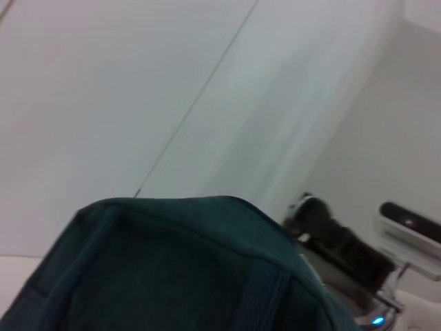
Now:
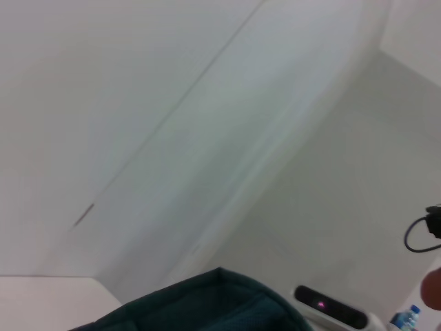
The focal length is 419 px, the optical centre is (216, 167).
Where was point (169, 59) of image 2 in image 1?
[189, 43]
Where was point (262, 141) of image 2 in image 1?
[293, 121]
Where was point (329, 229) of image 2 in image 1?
[378, 204]
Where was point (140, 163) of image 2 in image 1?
[178, 146]
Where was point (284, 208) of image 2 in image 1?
[328, 190]
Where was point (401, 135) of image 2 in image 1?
[438, 99]
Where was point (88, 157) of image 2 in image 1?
[131, 141]
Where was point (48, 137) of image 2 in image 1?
[95, 123]
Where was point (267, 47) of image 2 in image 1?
[280, 25]
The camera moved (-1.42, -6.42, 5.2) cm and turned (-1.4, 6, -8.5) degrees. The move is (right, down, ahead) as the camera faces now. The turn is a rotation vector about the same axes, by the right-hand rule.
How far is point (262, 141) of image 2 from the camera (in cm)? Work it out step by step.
In image 1: (293, 121)
Lens distortion: small
Corrected for the turn = (293, 121) rotated by (1.4, -6, 8.5) degrees = (255, 120)
Parallax in y = 120 - 141 = -21 px
Pixels from centre = 120 - 167 = -47 px
Depth = (focal length * move down - pixels from centre * move ahead) / parallax = (419 * (-6.42) - (-47) * 5.2) / (-21) = (-2689.98 - (-244.4)) / (-21) = -2445.58 / (-21) = 116.5 cm
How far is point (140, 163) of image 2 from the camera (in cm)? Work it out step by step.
In image 1: (178, 146)
Lens distortion: small
Corrected for the turn = (178, 146) rotated by (1.4, -6, 8.5) degrees = (138, 127)
Parallax in y = 127 - 163 = -36 px
Pixels from centre = 127 - 167 = -40 px
Depth = (focal length * move down - pixels from centre * move ahead) / parallax = (419 * (-6.42) - (-40) * 5.2) / (-36) = (-2689.98 - (-208)) / (-36) = -2481.98 / (-36) = 68.9 cm
